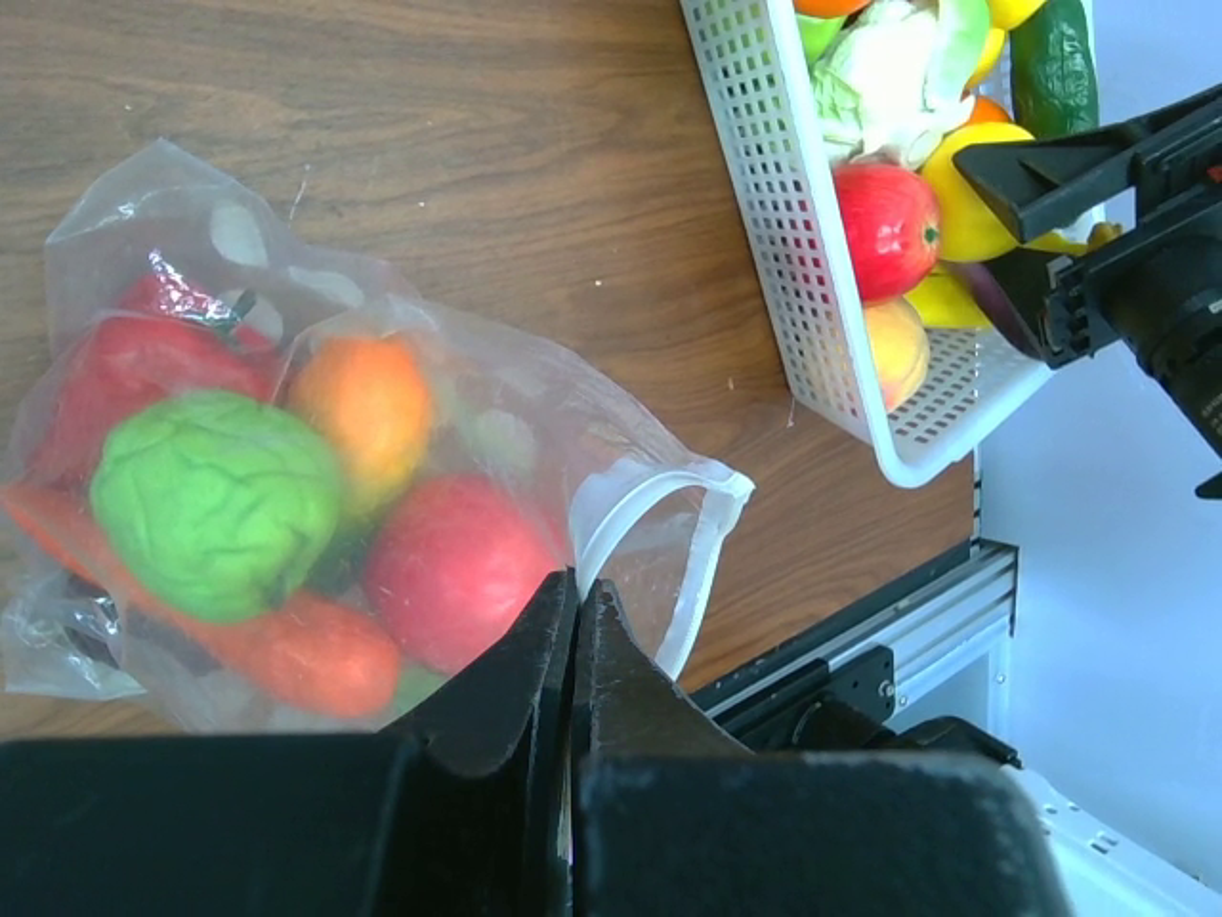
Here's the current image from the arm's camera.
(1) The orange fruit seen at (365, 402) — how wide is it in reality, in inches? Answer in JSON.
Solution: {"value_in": 1.6}
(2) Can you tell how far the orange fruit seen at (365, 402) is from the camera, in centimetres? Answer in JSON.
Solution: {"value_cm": 26.3}
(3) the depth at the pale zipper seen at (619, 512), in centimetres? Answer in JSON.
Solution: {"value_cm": 13.7}
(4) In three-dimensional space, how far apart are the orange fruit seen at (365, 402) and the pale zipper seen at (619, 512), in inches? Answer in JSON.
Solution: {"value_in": 6.2}
